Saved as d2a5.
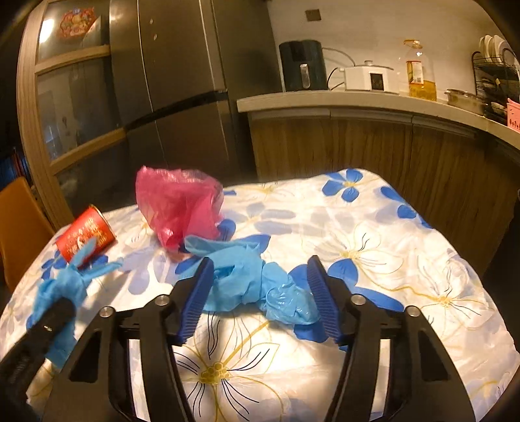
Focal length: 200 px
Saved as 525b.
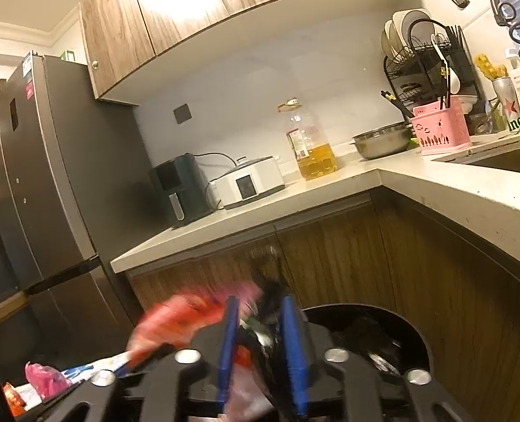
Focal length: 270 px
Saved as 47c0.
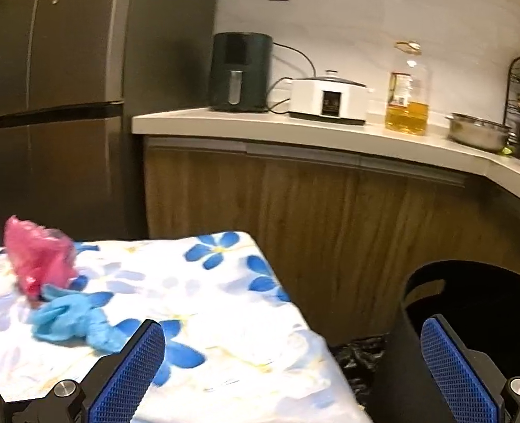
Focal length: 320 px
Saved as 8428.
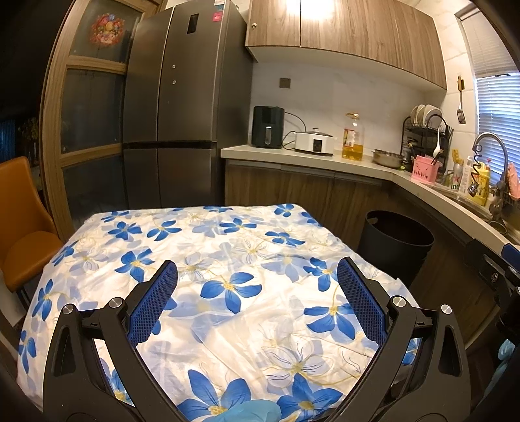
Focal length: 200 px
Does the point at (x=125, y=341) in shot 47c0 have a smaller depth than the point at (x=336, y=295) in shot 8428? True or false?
true
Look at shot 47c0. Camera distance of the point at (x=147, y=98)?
90.0 centimetres
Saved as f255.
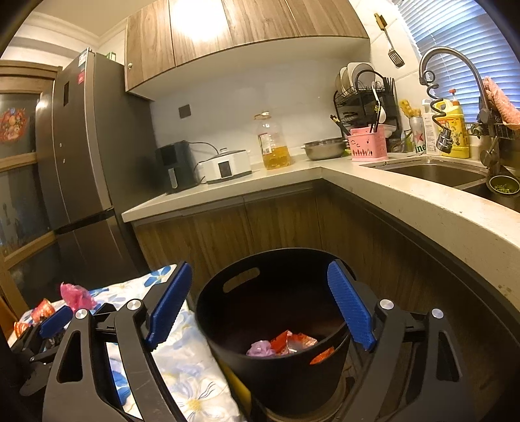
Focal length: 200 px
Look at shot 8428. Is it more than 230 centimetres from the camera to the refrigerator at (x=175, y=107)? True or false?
false
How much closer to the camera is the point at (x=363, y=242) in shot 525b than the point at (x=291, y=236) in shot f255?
11.5 centimetres
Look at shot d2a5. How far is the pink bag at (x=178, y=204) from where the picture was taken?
18.1 centimetres
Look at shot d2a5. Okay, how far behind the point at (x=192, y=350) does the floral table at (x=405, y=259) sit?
4.8 centimetres
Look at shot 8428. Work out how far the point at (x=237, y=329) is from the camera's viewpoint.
24.2 centimetres
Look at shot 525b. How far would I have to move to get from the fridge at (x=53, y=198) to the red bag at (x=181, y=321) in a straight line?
94.0 centimetres
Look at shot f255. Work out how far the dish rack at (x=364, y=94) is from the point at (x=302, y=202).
71.9 centimetres
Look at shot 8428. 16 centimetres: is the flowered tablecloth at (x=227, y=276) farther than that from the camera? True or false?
true
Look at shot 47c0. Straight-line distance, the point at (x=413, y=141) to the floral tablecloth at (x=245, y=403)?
70.3 centimetres
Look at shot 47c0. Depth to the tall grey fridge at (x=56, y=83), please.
73.7 centimetres
